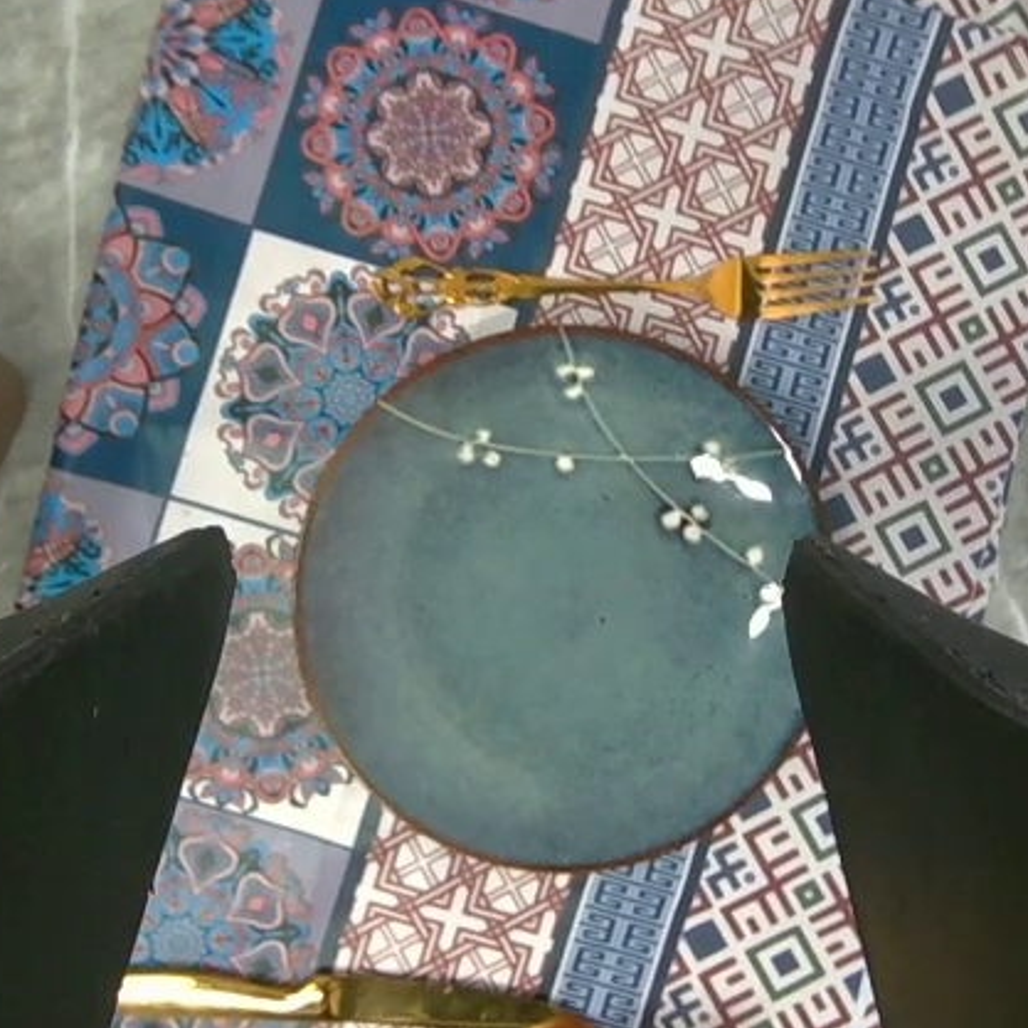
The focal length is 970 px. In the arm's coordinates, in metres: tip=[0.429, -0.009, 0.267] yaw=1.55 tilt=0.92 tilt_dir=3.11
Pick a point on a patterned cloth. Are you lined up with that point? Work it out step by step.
Patterned cloth: pixel (435, 53)
Spot straight below the gripper: (514, 510)
Error right in the image ≈ -0.034 m
Error up in the image ≈ 0.190 m
Image right, in the arm's axes = (cos(yaw), sin(yaw)) = (cos(1.55), sin(1.55)) = (0.021, 1.000)
Image up, in the arm's axes = (-sin(yaw), cos(yaw)) = (-1.000, 0.021)
Move = error right × image right + error up × image up = -0.034 × (0.021, 1.000) + 0.190 × (-1.000, 0.021) = (-0.191, -0.030) m
New position = tip + move = (0.429, -0.009) + (-0.191, -0.030) = (0.238, -0.039) m
Length of the move = √((-0.191)² + (-0.030)²) = 0.193 m
Lined up (within 0.02 m)? 0.193 ≥ 0.02, so no
